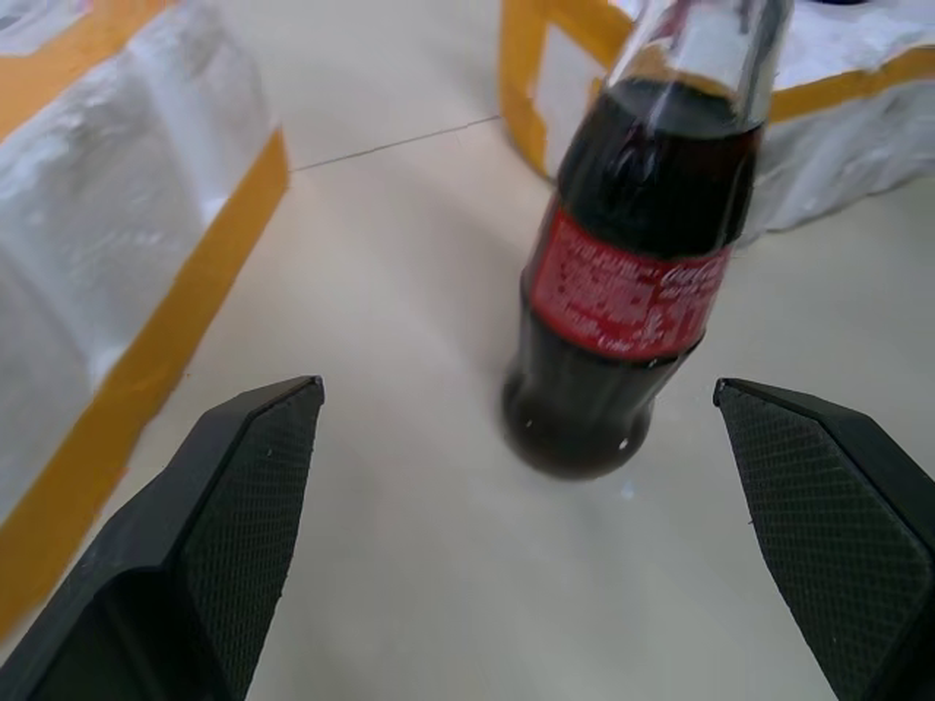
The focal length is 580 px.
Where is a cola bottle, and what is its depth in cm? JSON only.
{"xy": [653, 183], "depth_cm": 12.7}
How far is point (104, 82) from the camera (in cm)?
18.4
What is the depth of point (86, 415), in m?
0.191
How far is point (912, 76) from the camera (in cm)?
24.7
